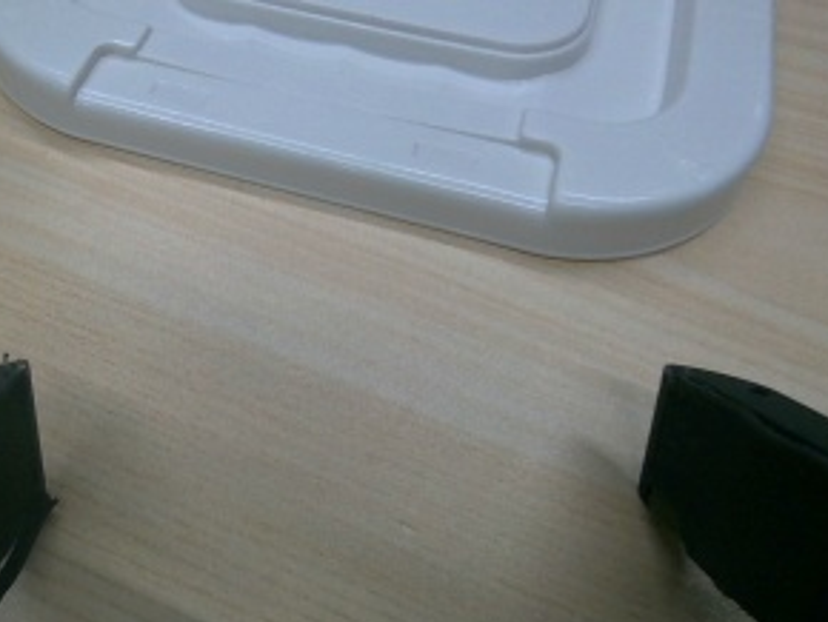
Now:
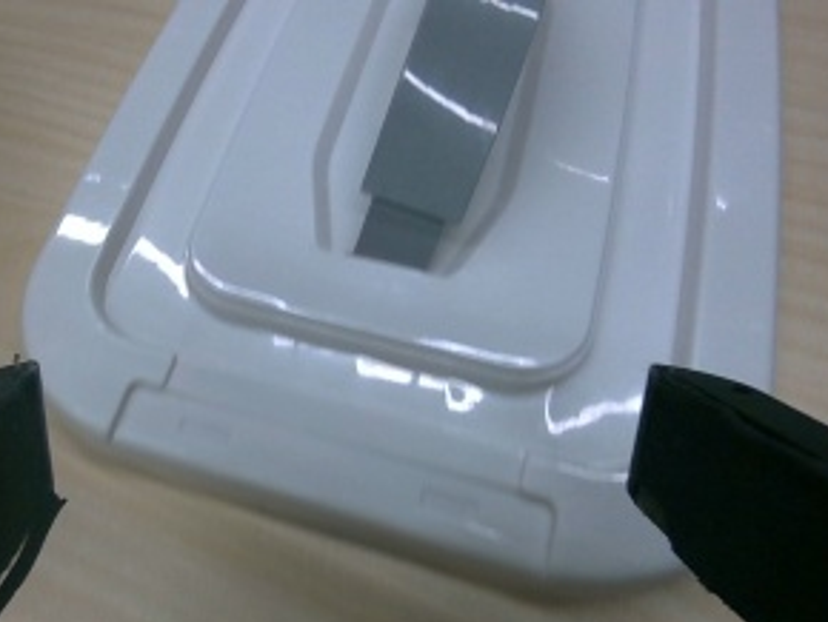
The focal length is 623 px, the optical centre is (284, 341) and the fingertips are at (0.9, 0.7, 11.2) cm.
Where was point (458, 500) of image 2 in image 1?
[451, 153]
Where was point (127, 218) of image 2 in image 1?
out of view
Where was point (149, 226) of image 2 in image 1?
out of view
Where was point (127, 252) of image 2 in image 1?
out of view
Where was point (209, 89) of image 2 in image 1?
out of view
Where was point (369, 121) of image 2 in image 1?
out of view
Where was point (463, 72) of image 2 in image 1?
out of view
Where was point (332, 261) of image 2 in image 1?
out of view
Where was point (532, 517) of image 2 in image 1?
[532, 164]
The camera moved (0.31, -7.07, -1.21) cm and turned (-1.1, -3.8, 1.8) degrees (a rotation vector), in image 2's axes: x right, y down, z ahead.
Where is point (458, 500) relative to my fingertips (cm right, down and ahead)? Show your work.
Match in image 1: (451, 153)
Lens distortion: small
With the camera's turn undone = (451, 153) rotated by (1.1, 3.8, -1.8) degrees = (491, 130)
Disparity in y = 130 − 500 = -370 px
Pixels from centre = 130 − 341 = -211 px
Depth = (focal length × move down − pixels from centre × move ahead) / disparity = (623 × (-7.07) − (-211) × (-1.21)) / (-370) = (-4404.61 − 255.31) / (-370) = -4659.92 / (-370) = 12.6 cm
Right of the camera = (x − centre x) × depth / focal length = (458 − 284) × 12.6 / 623 = 3.5 cm
Down from the camera = (y − centre y) × depth / focal length = (500 − 341) × 12.6 / 623 = 3.2 cm
Offset = (right, down, depth) − fingertips = (3.5, 3.2, 12.6) − (0.9, 0.7, 11.2) = (2.6, 2.5, 1.4) cm
Is that point where the fingertips would close? no
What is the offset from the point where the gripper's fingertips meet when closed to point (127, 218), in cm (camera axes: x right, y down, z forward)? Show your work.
Match in image 1: out of view, so can't triangulate
Depth ≈ 16.2 cm
Right of the camera = (x − centre x) × depth / focal length = (127 − 284) × 16.2 / 623 = -4.1 cm
Down from the camera = (y − centre y) × depth / focal length = (218 − 341) × 16.2 / 623 = -3.2 cm
Offset = (right, down, depth) − fingertips = (-4.1, -3.2, 16.2) − (0.9, 0.7, 11.2) = (-5.0, -3.9, 5.0) cm
Is that point where the fingertips would close? no
